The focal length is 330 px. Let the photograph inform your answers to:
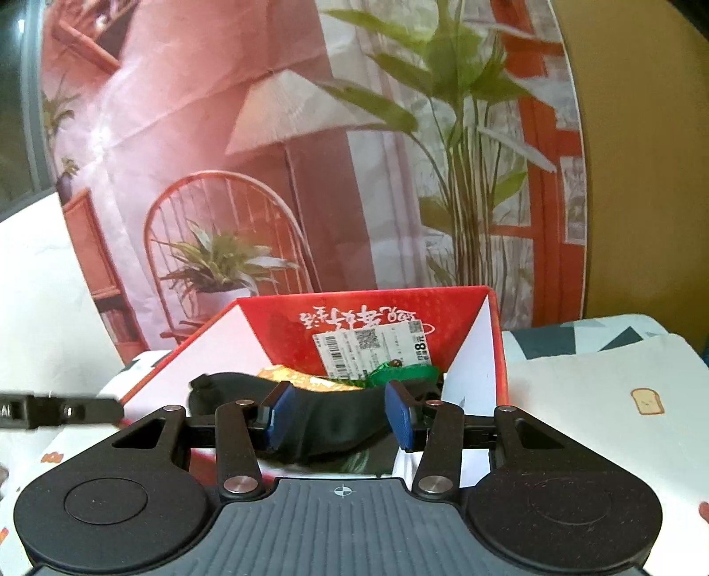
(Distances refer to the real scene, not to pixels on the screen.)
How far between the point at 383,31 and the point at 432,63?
94 millimetres

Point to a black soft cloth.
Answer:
(337,417)

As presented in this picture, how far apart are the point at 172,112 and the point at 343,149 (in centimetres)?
36.4

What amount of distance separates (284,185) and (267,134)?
97 mm

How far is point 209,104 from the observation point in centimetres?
49.2

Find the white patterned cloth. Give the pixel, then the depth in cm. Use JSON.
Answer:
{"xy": [598, 399], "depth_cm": 27.5}

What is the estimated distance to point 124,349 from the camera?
2.851 feet

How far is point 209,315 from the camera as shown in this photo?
723mm

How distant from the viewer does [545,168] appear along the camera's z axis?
418 millimetres

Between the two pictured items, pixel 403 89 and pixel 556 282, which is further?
pixel 556 282

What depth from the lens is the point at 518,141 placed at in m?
0.41

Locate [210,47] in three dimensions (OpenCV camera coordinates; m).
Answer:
(-0.238, -0.485, 0.433)

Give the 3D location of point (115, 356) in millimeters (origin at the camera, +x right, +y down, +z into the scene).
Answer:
(-836, 177, 1027)

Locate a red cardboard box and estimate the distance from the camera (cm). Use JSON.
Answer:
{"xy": [275, 324], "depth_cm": 40.6}

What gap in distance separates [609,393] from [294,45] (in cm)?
66.9

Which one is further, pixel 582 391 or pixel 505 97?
pixel 505 97

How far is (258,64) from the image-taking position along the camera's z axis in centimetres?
44.1

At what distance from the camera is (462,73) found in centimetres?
38.5

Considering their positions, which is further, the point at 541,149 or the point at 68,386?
the point at 68,386

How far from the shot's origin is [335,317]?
1.210ft
